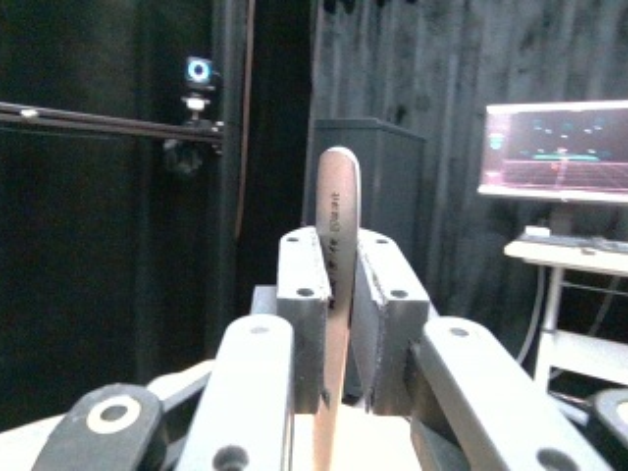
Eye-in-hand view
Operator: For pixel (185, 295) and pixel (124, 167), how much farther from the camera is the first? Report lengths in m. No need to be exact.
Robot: 0.2
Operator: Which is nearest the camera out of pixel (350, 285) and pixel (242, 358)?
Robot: pixel (242, 358)
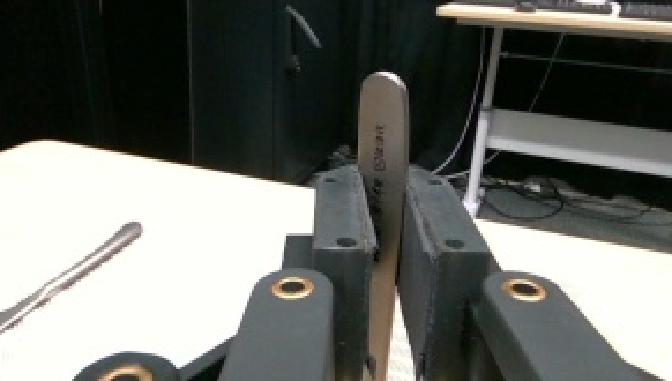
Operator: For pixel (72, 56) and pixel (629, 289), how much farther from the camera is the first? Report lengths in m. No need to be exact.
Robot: 1.0
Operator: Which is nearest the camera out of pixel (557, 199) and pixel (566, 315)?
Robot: pixel (566, 315)
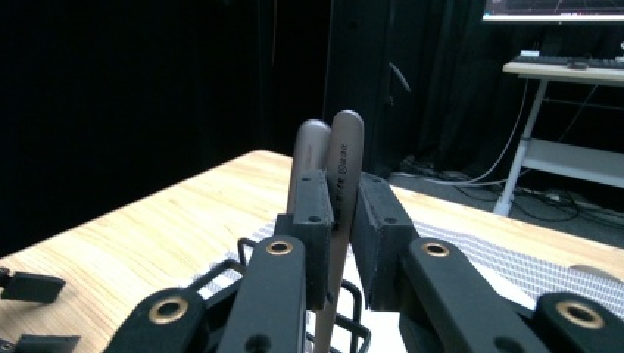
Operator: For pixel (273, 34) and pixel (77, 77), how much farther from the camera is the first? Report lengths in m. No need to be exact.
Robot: 0.3
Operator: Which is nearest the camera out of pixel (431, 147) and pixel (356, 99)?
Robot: pixel (356, 99)
